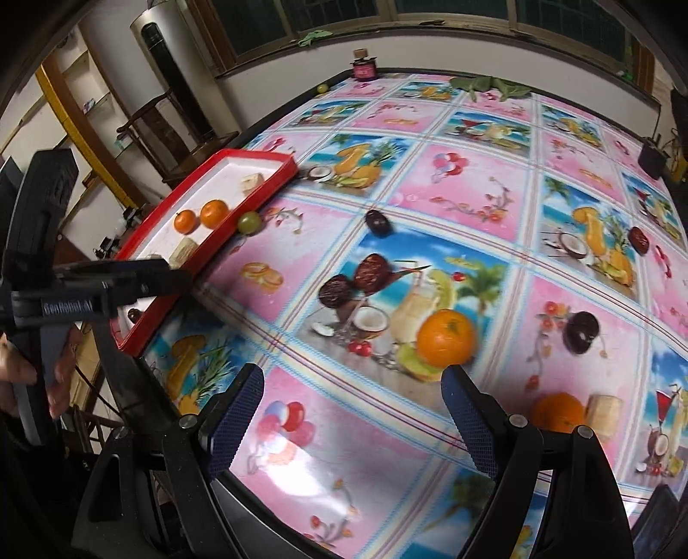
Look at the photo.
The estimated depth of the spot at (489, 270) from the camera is 18.4 cm.
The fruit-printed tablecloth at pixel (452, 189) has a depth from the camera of 23.5 cm.
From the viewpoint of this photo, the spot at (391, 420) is 15.0 cm away.
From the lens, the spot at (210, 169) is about 37.0 cm away.
